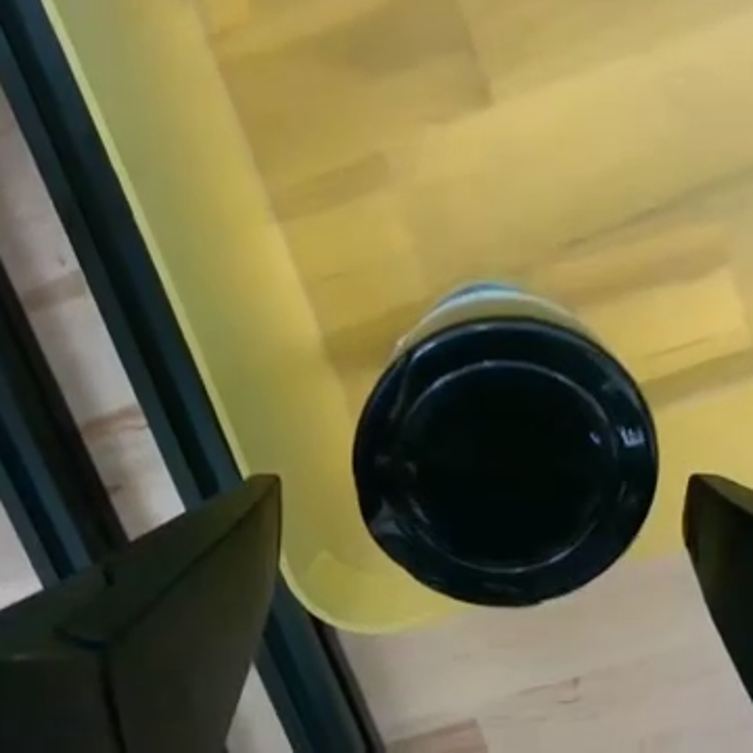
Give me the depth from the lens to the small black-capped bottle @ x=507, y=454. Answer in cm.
About 9.5 cm.
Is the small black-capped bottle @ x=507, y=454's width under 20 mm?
no
